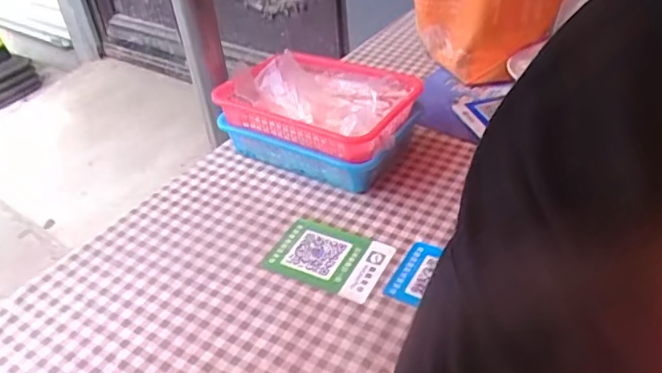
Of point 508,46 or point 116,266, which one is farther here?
point 508,46

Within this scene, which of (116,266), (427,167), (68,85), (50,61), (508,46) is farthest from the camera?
(50,61)

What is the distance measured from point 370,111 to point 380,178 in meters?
0.10

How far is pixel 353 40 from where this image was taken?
6.672 feet

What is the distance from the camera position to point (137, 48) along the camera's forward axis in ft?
7.55

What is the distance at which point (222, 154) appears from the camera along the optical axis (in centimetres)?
90.7

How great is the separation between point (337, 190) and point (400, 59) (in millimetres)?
476

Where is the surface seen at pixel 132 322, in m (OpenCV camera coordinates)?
(-0.226, 0.155, 0.647)

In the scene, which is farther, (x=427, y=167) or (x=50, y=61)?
(x=50, y=61)

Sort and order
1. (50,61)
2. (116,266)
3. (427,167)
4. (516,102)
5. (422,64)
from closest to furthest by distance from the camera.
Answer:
(516,102), (116,266), (427,167), (422,64), (50,61)

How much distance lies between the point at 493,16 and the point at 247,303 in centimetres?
68.8

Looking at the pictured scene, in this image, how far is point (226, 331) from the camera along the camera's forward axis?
634 mm

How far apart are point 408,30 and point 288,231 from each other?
734mm

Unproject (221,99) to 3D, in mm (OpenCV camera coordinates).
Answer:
(-160, -127, 829)

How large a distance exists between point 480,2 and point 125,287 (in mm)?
760

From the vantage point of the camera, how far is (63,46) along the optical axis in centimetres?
241.4

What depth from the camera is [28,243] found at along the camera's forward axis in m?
1.82

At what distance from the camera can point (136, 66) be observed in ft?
7.77

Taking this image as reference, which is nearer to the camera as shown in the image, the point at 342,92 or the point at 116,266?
the point at 116,266

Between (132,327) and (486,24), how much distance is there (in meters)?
0.78

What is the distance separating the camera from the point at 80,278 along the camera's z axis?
70.5cm

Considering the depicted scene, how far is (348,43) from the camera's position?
2058 millimetres

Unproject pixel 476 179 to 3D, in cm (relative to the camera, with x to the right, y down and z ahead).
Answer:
(7.4, -0.3, 28.9)
